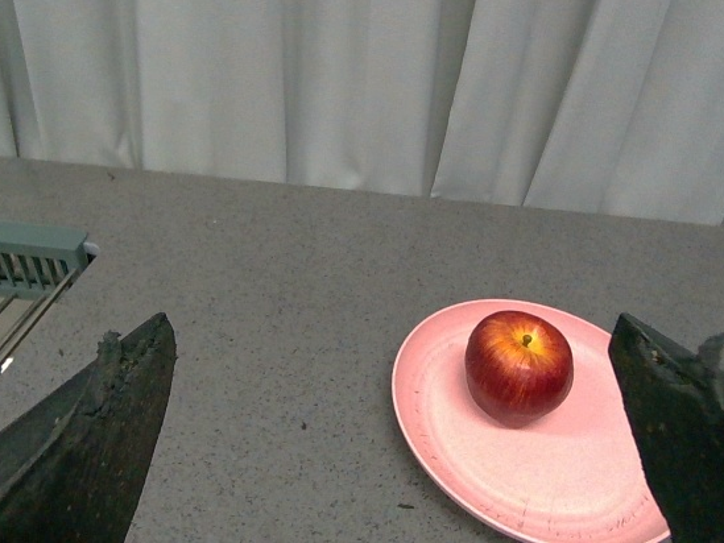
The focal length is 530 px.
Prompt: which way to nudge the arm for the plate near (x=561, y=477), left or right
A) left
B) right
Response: B)

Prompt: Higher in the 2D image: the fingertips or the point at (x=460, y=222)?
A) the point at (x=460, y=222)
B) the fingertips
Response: A)

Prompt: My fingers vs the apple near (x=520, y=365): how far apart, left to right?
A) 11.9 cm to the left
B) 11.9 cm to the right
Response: B)

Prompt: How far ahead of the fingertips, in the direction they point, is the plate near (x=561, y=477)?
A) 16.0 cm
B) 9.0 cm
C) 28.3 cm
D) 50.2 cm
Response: A)

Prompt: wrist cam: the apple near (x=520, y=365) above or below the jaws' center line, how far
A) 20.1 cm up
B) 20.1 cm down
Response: B)

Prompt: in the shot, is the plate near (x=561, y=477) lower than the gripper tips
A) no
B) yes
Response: B)

